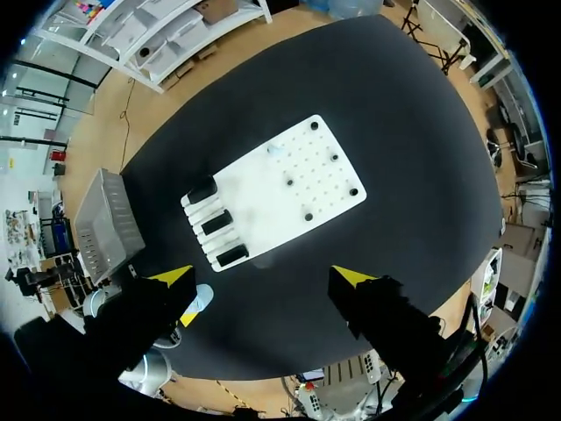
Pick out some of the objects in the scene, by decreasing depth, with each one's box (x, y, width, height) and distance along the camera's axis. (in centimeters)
- cardboard box: [160, 73, 20, 17]; 119.0 cm
- cardboard box: [174, 60, 21, 18]; 113.0 cm
- cardboard box: [196, 44, 22, 17]; 107.8 cm
- white pegboard: [181, 115, 185, 157]; 28.7 cm

